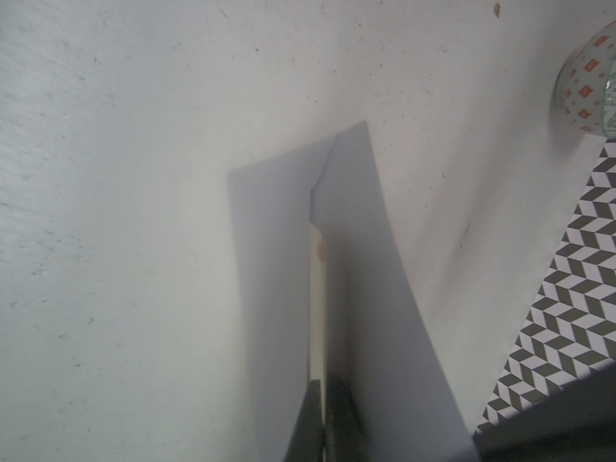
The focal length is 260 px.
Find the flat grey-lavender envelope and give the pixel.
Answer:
(271,280)

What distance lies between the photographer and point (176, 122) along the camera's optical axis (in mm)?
147

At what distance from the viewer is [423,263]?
11.84 inches

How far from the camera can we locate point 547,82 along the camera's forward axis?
1.123 feet

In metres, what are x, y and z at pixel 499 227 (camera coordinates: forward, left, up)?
(0.381, -0.268, 0.005)

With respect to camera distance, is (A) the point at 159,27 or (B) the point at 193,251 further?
(B) the point at 193,251

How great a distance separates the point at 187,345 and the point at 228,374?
47 millimetres

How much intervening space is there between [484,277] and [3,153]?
0.495 m

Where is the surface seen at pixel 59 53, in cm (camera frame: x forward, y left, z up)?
(11.7, 11.7, 7.8)

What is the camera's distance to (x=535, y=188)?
0.415m

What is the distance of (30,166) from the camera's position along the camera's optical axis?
0.120 m

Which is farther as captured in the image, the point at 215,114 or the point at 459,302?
the point at 459,302

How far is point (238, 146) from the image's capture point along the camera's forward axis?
167mm

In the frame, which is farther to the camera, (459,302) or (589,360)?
(589,360)

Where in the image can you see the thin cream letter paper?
(317, 305)

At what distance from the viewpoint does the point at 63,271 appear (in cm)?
13.6

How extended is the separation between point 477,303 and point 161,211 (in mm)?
434

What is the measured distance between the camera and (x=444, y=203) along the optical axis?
0.294 m

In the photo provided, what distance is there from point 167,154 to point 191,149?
14 mm
